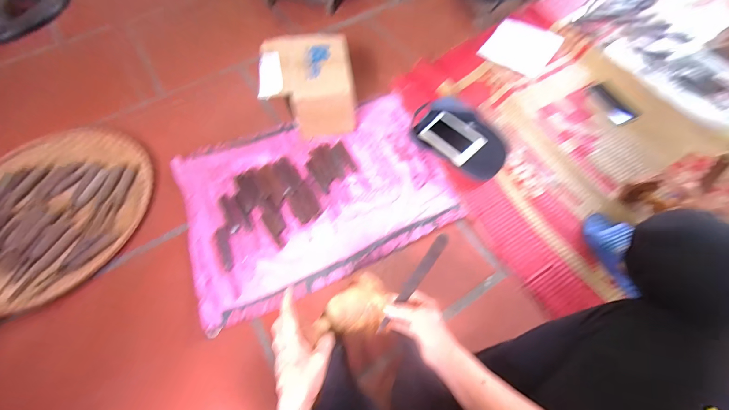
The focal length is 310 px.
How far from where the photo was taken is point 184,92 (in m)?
1.07

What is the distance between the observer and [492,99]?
92.8cm

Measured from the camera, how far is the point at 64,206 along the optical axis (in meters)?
0.79

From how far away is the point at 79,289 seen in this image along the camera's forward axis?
27.09 inches

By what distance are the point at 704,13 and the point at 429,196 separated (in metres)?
1.19

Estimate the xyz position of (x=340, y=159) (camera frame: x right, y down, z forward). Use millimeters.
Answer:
(-66, -123, 848)

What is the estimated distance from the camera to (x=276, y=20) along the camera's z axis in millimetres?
1226

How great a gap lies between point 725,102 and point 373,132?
101.0 centimetres

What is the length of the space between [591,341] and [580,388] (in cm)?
5.7

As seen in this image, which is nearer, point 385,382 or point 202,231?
point 385,382

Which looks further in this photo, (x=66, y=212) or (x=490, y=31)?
(x=490, y=31)

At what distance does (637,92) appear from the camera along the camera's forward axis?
0.88 m

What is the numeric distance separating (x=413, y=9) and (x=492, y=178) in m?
0.77

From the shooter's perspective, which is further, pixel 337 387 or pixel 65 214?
pixel 65 214

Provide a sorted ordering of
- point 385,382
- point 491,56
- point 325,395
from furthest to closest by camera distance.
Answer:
point 491,56, point 385,382, point 325,395

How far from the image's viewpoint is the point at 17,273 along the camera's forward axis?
2.299ft

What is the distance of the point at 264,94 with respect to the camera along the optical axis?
751 millimetres

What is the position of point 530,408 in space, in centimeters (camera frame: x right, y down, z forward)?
(18.5, 22.7, 34.8)

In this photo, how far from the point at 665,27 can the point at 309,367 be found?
1.46 m

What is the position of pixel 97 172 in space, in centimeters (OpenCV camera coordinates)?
(-72.5, -8.9, 84.4)

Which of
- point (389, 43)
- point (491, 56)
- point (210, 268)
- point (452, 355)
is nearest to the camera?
point (452, 355)

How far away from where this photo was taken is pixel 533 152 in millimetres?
840

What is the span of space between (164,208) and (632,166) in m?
1.24
